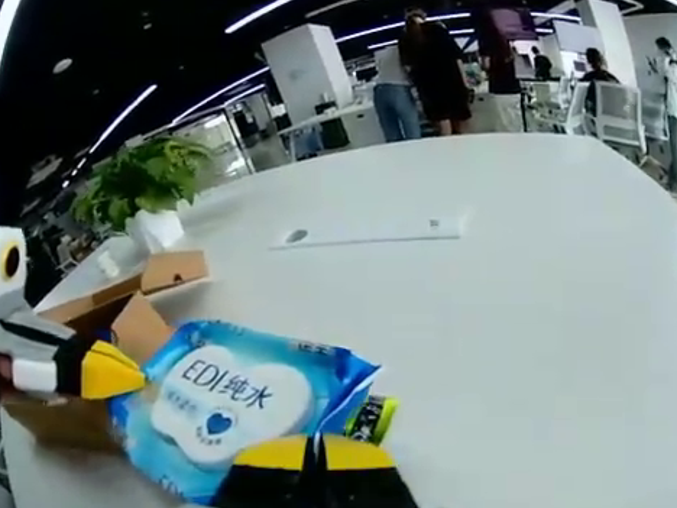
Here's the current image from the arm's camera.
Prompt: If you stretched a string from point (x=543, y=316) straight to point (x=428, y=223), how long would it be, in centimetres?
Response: Approximately 21.3 cm

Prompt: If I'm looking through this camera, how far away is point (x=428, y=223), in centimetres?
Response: Approximately 39.8 cm

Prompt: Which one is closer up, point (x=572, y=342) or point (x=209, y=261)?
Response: Point (x=572, y=342)

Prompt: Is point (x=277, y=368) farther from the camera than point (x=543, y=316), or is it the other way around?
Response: Point (x=543, y=316)

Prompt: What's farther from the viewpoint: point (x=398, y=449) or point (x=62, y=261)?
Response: Point (x=62, y=261)

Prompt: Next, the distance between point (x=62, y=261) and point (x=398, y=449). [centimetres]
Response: Approximately 555.9 cm

